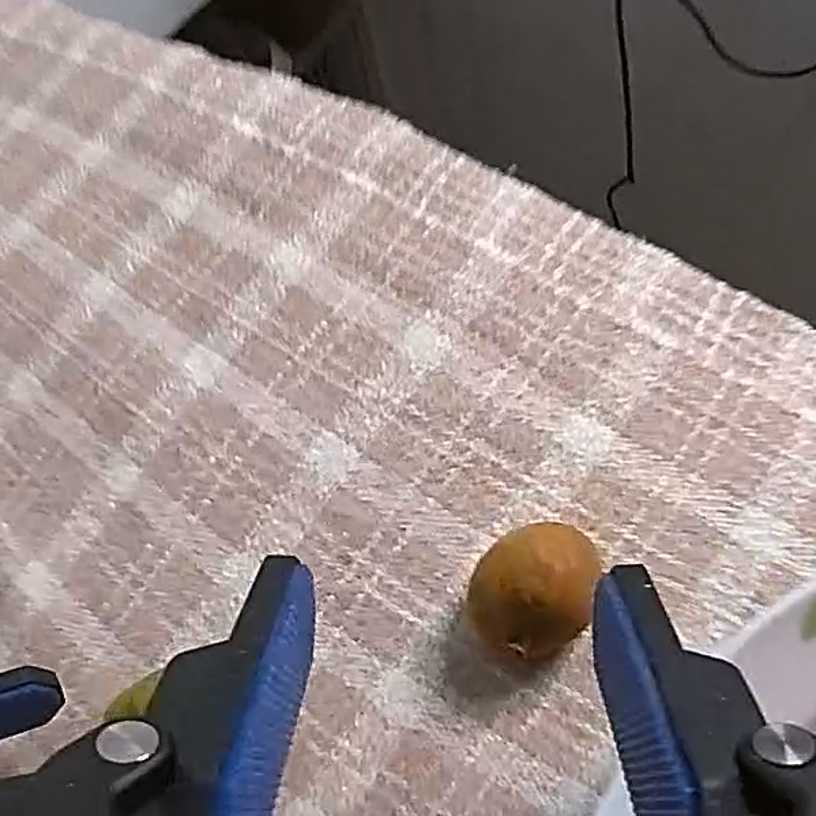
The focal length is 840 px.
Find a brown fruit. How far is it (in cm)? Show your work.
Pixel: (533, 583)
Endpoints: (515, 656), (548, 522)
Apparent size = √((548 - 515)² + (656 - 522)²) = 138 px
True size ≈ 2.9 cm
Depth = focal length · true size / apparent size = 840 · 2.9 / 138 = 17.7 cm
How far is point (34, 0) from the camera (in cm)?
32.1
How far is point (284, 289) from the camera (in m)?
0.233
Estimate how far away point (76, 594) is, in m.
0.201
